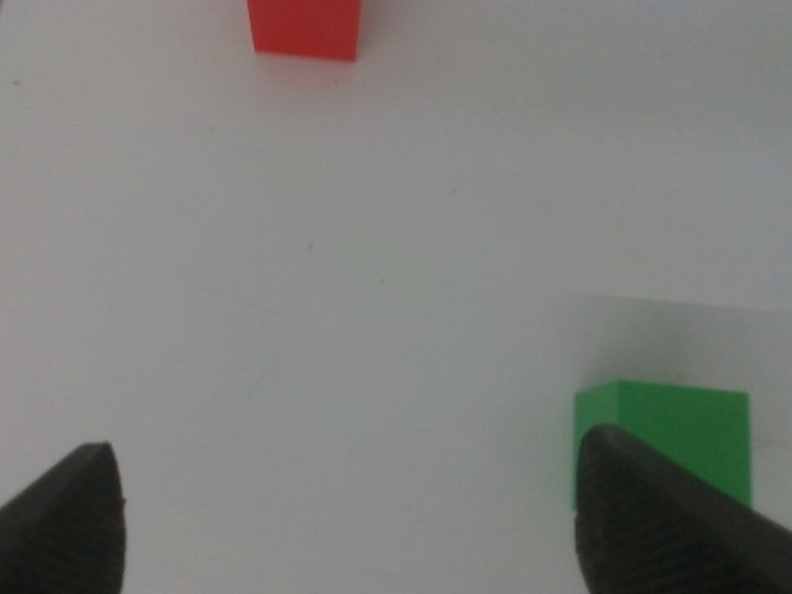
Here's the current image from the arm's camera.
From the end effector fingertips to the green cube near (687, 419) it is 19.7 cm.
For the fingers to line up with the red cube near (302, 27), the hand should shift 1.7 cm to the left.
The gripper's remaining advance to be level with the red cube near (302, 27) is 26.4 cm.
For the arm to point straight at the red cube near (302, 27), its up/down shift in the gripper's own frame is 5.9 cm up.
